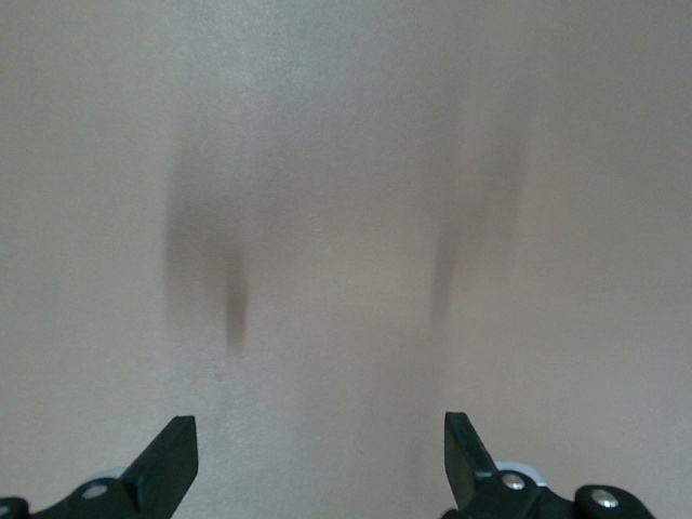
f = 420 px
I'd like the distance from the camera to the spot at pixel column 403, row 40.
174 millimeters

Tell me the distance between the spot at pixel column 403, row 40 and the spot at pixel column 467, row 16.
30 millimeters

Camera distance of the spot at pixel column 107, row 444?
181 millimeters

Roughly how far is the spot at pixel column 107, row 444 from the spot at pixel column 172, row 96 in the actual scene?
150 millimeters

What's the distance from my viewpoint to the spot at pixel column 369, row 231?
184 millimeters

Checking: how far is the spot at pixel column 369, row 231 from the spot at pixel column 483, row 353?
81 millimeters

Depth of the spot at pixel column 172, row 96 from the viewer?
164 millimeters

